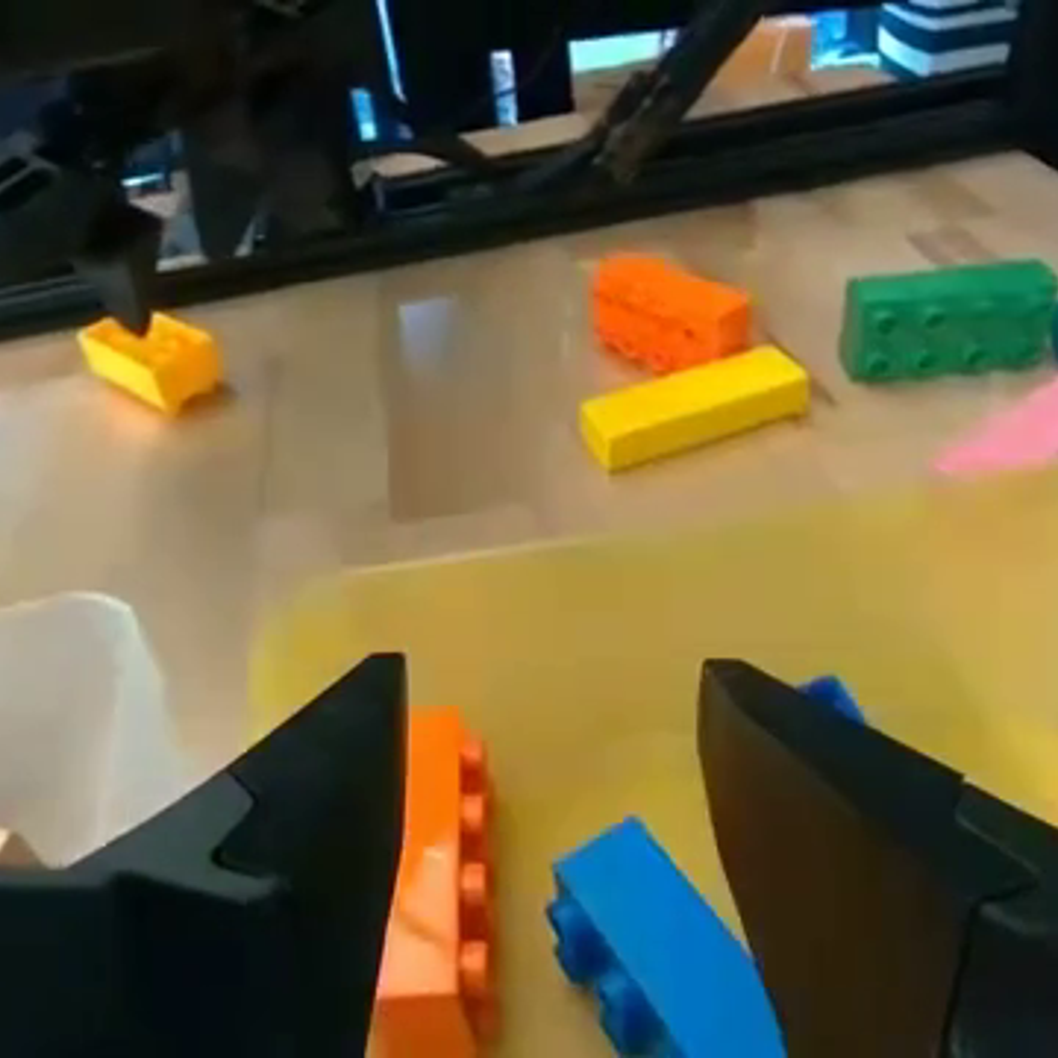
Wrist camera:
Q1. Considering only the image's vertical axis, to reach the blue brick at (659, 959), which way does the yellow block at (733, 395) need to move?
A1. down

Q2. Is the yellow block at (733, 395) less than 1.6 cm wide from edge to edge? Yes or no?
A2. no

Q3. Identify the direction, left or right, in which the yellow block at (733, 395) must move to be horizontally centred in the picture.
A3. left

